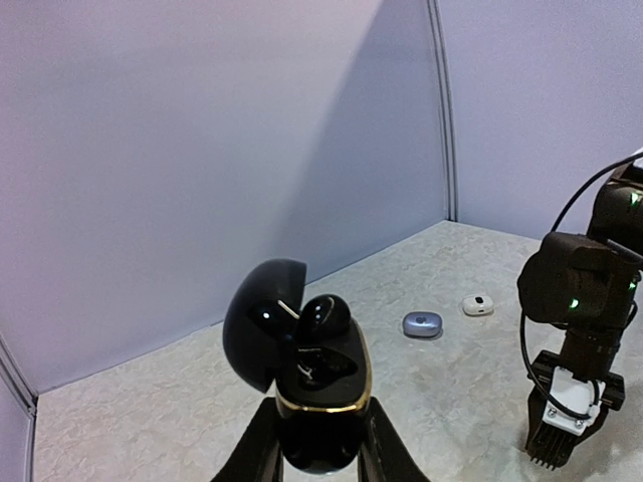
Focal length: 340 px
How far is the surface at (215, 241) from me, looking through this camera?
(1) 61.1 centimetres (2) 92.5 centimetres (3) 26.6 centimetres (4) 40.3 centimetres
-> (1) 61.1 centimetres
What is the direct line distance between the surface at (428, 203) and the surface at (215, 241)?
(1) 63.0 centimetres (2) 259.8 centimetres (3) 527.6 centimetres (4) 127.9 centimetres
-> (1) 63.0 centimetres
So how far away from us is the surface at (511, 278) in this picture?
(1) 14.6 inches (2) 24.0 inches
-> (2) 24.0 inches
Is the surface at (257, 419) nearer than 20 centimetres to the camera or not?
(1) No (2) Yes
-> (2) Yes
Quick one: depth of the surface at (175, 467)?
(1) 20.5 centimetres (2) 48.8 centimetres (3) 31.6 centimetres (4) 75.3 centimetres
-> (3) 31.6 centimetres
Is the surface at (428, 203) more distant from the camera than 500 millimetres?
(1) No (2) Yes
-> (2) Yes
